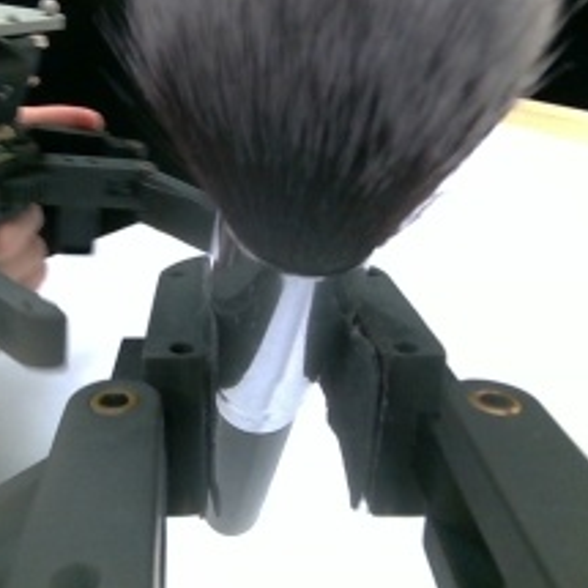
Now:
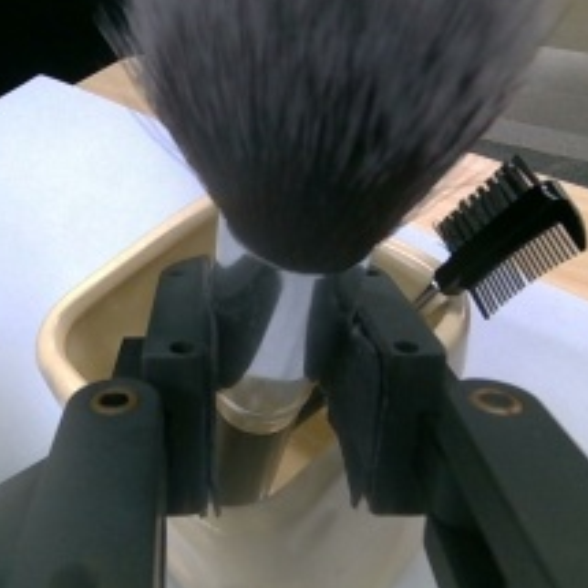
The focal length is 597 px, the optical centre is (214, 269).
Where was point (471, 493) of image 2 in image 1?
on the gripper
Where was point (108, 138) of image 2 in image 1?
[517, 155]
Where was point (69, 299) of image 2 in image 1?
out of view
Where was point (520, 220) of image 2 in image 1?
moved
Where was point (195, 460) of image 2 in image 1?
on the gripper
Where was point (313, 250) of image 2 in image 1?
on the gripper
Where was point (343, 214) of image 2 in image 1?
on the gripper
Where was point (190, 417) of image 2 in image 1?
on the gripper
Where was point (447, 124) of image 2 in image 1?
on the gripper
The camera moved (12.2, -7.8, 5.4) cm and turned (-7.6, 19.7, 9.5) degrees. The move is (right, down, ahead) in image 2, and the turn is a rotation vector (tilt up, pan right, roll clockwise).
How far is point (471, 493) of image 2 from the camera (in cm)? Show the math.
Same point in image 1: it moves with the camera, so can't triangulate
Depth ≈ 6.0 cm
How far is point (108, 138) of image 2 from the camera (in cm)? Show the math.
Same point in image 1: (517, 155)
Lens distortion: small
Corrected for the turn = (517, 155) rotated by (7.6, -19.7, -9.5) degrees = (269, 56)
Shift in x = 269 - 108 = 161 px
Pixels from centre = 269 - 214 = 55 px
Depth = (focal length * move right - pixels from centre * move ahead) / shift = (597 * 12.2 - 55 * 5.4) / 161 = (7283.4 - 297) / 161 = 6986.4 / 161 = 43.4 cm
